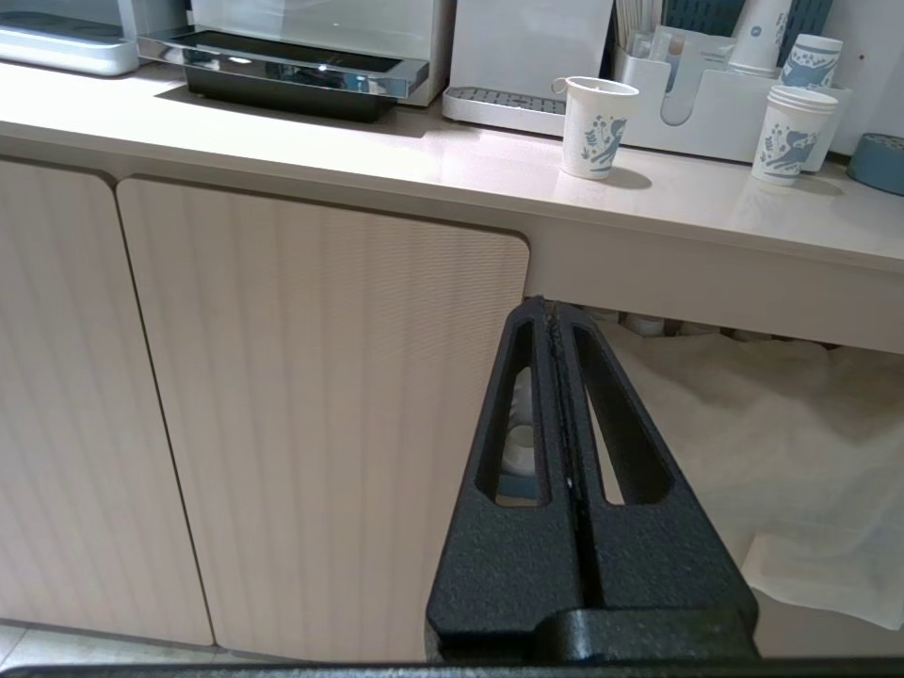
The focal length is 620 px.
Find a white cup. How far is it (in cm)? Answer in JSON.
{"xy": [815, 53], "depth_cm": 73.1}
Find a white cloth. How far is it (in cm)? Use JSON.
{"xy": [845, 445], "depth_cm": 84.0}
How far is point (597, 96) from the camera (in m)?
0.592
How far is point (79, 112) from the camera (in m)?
0.612
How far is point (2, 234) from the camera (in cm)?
62.4
